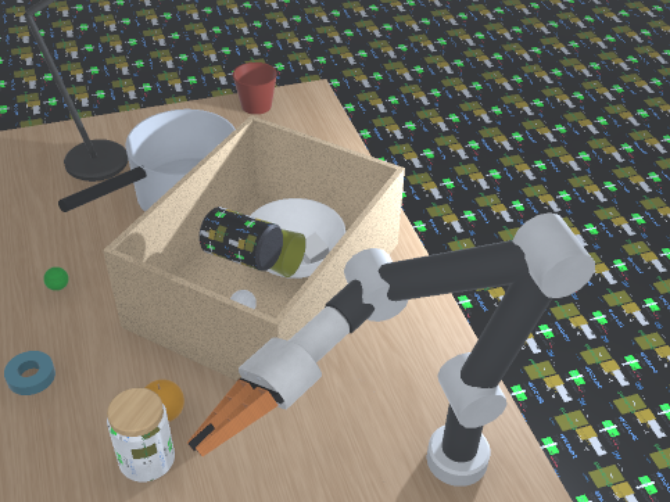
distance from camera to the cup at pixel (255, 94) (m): 1.78
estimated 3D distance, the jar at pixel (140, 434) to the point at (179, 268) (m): 0.42
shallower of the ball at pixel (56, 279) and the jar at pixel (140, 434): jar
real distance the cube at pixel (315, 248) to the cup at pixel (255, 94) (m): 0.48
